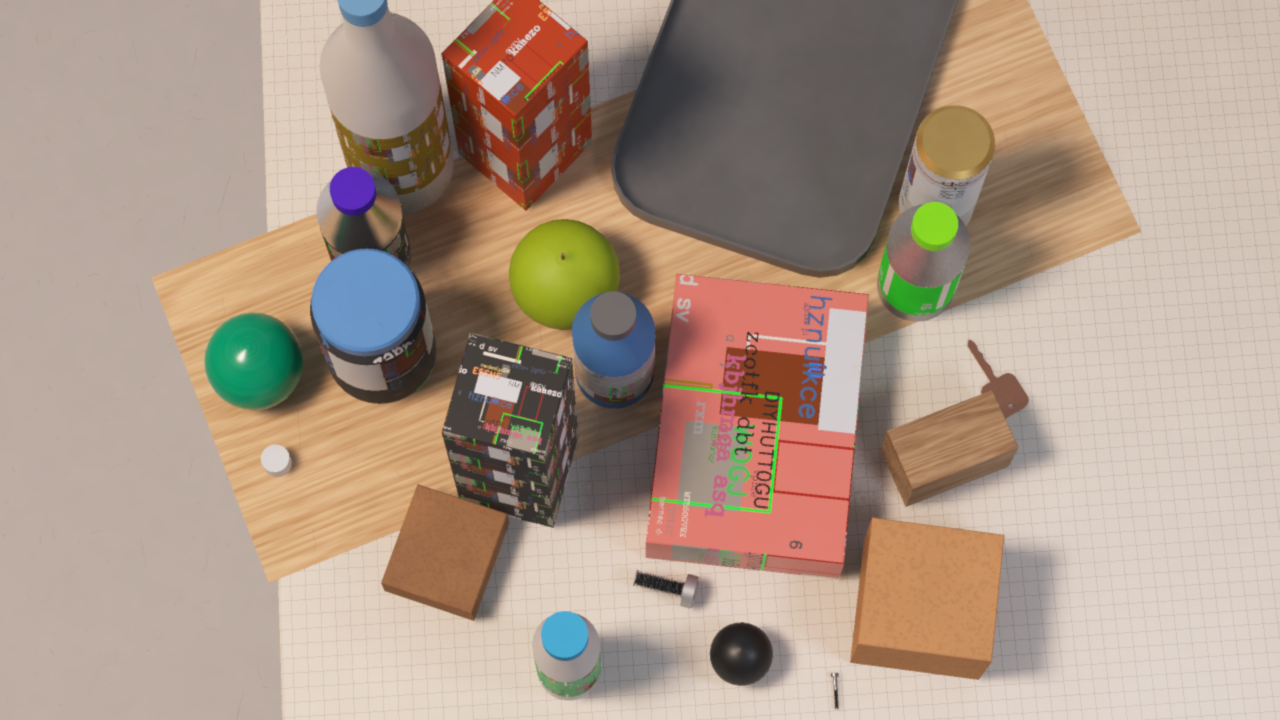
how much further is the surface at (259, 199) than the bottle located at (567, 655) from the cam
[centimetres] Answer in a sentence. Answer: The gap is 119 centimetres.
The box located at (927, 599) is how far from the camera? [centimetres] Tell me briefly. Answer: Close to 182 centimetres.
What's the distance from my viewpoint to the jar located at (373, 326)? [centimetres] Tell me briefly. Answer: 181 centimetres or so.
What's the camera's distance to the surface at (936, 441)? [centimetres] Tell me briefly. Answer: Roughly 187 centimetres from the viewpoint.
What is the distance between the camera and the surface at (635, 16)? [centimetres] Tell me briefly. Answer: Approximately 201 centimetres.
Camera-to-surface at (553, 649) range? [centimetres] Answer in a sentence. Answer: Its depth is about 175 centimetres.
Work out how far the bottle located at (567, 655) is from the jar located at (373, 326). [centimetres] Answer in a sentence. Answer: I get 25 centimetres.
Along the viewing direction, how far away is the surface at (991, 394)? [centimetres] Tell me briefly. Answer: Roughly 188 centimetres.
